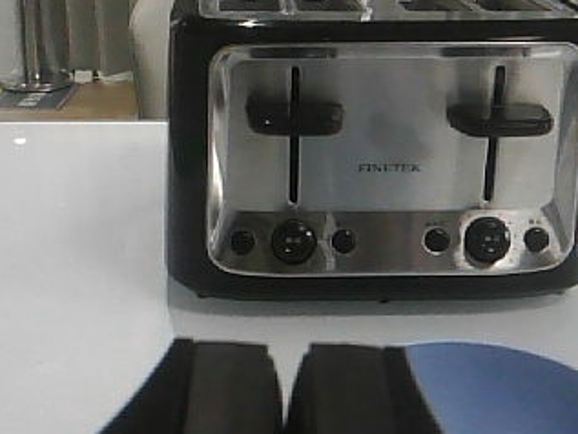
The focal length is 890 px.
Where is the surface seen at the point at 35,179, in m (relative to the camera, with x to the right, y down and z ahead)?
(-0.217, -0.032, 0.768)

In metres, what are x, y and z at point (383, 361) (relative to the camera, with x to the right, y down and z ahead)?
(0.012, 0.018, 0.111)

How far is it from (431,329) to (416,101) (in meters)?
0.136

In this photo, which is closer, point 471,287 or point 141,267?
point 471,287

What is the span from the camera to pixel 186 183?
1.707ft

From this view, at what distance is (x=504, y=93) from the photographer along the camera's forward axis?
1.659 ft

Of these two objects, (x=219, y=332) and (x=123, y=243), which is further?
(x=123, y=243)

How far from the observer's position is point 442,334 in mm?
528

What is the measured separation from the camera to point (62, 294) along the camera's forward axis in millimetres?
573

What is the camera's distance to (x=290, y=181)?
522 millimetres

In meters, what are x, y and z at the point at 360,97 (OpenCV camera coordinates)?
(0.040, -0.068, 0.505)

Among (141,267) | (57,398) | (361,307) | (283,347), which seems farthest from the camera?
(141,267)

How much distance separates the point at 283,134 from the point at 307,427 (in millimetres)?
397

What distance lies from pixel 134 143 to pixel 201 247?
1.192 ft

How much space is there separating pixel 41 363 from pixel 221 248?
0.393 feet

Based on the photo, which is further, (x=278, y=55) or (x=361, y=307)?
(x=361, y=307)

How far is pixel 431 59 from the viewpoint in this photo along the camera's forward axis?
1.633 feet

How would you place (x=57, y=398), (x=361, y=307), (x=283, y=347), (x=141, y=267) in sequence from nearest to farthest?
(x=57, y=398), (x=283, y=347), (x=361, y=307), (x=141, y=267)

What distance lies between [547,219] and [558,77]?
0.086 meters

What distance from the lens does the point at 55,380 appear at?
479 millimetres

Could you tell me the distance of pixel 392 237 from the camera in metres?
0.532

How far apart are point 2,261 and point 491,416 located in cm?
36.6

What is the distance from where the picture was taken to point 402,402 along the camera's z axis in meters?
0.101
